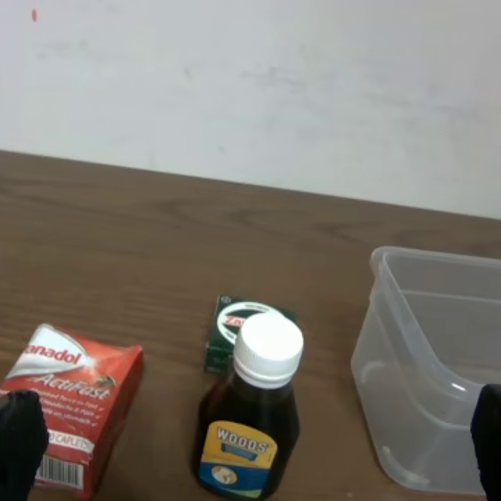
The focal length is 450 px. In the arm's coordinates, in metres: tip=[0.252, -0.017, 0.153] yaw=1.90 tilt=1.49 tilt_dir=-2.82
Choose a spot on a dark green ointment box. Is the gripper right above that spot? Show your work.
Dark green ointment box: at (234, 308)
Spot straight below the gripper: below the image
Gap right in the image ≈ 0.014 m
Gap up in the image ≈ 0.209 m
Image right, in the arm's axes = (cos(yaw), sin(yaw)) = (cos(1.90), sin(1.90)) = (-0.323, 0.946)
Image up, in the arm's axes = (-sin(yaw), cos(yaw)) = (-0.946, -0.323)
Move = gap right · image right + gap up · image up = 0.014 · (-0.323, 0.946) + 0.209 · (-0.946, -0.323) = (-0.202, -0.054) m
Target = tip + move = (0.252, -0.017) + (-0.202, -0.054) = (0.050, -0.071) m
Length of the move = √((-0.202)² + (-0.054)²) = 0.209 m
Lined up (within 0.02 m)? 0.209 ≥ 0.02, so no
